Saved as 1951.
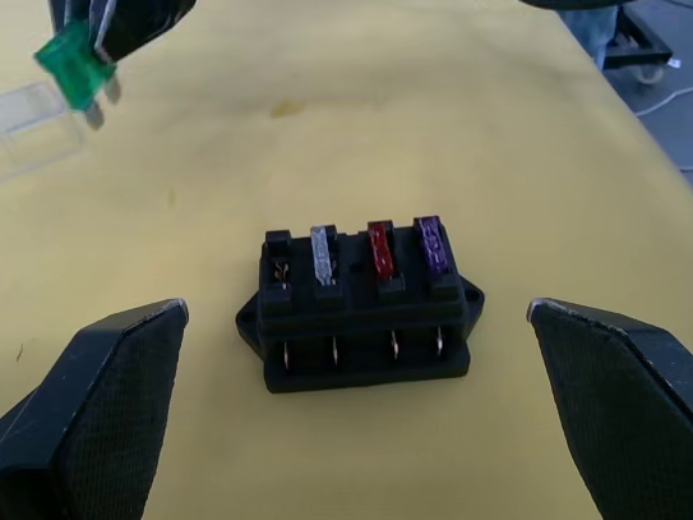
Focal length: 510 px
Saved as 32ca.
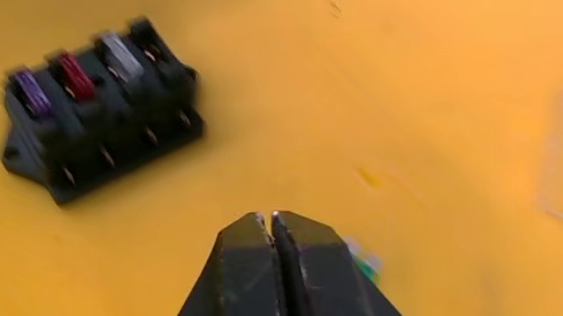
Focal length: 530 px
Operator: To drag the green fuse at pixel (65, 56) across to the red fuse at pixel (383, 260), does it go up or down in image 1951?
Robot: down
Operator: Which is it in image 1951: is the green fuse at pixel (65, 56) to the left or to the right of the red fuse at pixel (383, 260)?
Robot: left
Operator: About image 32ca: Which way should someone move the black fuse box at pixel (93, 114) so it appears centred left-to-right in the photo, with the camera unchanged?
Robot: right
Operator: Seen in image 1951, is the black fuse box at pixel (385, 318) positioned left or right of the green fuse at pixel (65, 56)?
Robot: right
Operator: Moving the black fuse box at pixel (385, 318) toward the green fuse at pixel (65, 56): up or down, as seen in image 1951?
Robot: up
